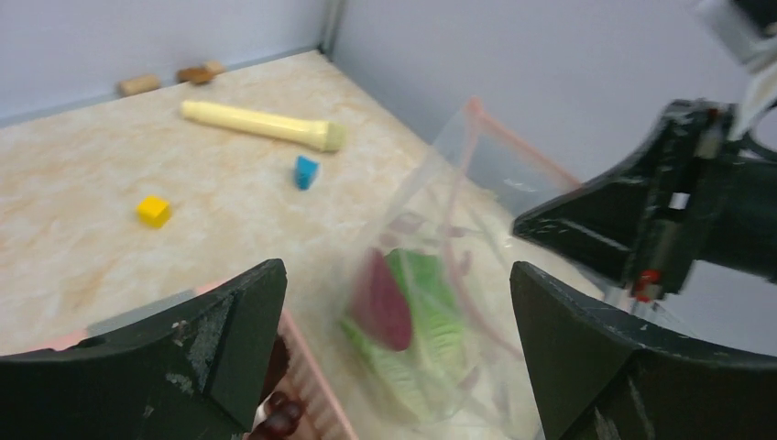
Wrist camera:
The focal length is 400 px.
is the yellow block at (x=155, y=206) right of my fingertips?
No.
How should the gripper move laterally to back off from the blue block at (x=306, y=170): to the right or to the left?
Right.
